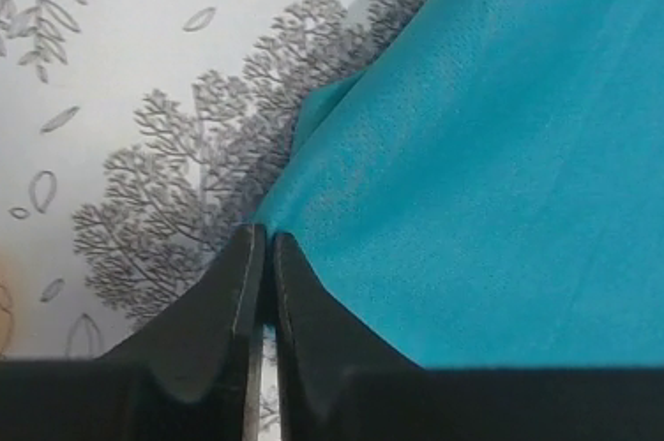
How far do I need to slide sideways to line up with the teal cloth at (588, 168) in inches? Right: 3.7 inches.
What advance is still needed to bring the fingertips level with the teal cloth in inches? Roughly 1.8 inches.
